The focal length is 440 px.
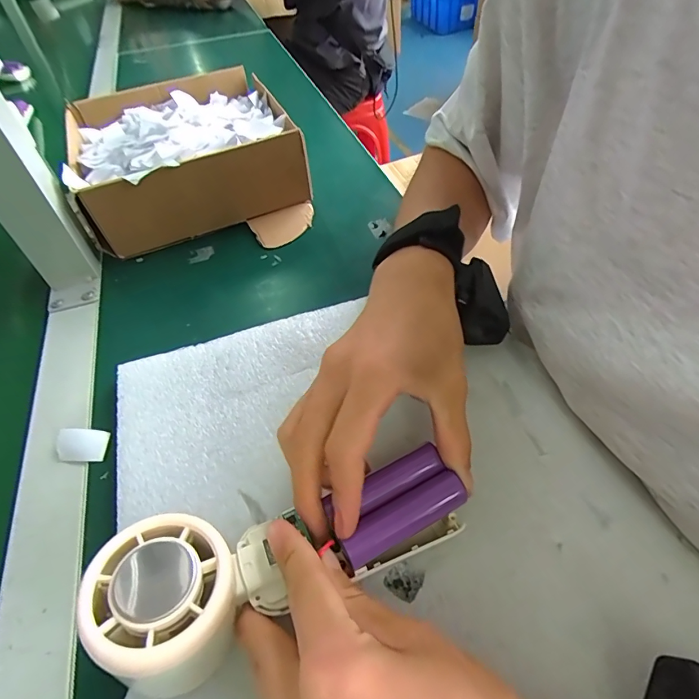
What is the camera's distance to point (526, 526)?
0.746 ft

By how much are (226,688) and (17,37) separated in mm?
2140

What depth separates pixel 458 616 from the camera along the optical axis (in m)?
0.203

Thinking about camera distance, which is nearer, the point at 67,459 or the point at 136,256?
the point at 67,459

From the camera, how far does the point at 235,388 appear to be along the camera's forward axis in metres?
0.295

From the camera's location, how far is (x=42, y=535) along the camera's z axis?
0.815 feet

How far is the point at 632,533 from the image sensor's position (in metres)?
0.218

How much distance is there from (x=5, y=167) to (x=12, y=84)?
0.708m

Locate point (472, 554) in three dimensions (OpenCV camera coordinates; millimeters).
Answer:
(62, 103, 220)

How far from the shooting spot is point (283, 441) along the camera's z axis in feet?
0.713

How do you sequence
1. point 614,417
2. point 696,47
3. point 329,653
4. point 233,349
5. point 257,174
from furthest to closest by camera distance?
1. point 257,174
2. point 233,349
3. point 614,417
4. point 696,47
5. point 329,653

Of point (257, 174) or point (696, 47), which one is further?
point (257, 174)

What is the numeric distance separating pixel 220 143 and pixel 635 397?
386 mm

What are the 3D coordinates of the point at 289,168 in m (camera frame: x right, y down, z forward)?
(-0.056, -0.169, 0.409)

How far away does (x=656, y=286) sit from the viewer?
0.197m

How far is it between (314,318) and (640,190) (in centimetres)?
21.0

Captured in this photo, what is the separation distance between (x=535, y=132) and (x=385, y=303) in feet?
0.503

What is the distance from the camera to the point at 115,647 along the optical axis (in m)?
0.154

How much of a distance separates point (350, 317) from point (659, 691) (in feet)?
0.833

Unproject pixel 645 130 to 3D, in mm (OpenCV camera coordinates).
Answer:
(127, -94, 188)

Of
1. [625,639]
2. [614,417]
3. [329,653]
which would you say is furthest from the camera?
[614,417]

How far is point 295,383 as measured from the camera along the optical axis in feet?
0.966

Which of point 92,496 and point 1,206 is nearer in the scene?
point 92,496
